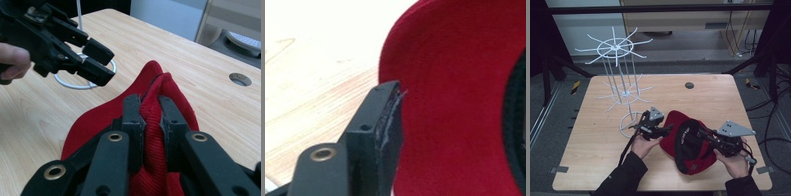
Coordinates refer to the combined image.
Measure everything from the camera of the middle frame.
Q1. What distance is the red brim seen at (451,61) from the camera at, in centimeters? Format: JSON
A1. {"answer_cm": 14.7}

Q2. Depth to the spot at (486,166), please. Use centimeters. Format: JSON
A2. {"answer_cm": 16.7}

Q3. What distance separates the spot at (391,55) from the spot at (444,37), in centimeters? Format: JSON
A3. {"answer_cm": 3.0}

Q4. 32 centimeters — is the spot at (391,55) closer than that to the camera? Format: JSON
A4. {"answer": true}

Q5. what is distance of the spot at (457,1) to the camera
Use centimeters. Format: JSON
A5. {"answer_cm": 12.8}

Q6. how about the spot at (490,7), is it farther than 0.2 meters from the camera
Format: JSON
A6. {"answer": false}

